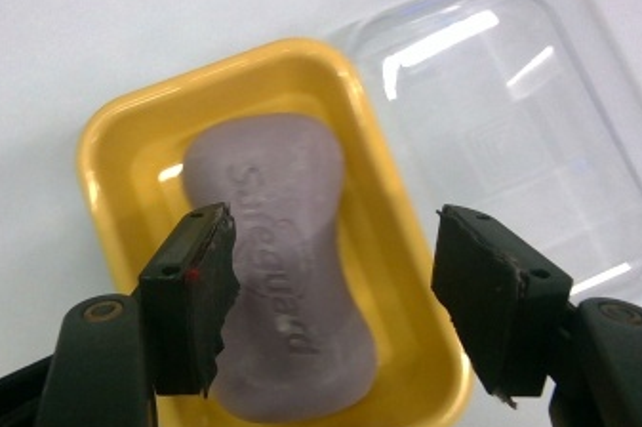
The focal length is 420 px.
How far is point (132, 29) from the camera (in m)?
0.166
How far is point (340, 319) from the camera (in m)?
0.119
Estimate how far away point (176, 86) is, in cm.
12.4
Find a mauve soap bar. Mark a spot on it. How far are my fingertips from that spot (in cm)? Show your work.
Where the fingertips would meet: pixel (334, 230), depth ≈ 11.2 cm
Mauve soap bar: pixel (265, 164), depth ≈ 12.3 cm
Forward = object depth - fingertip depth = 12.3 - 11.2 = 1.1 cm
Right of the fingertips ≈ -1.9 cm
Down from the fingertips ≈ -1.9 cm
Straight-line distance = √(forward² + right² + down²) = √(1.1² + (-1.9)² + (-1.9)²) = 2.9 cm
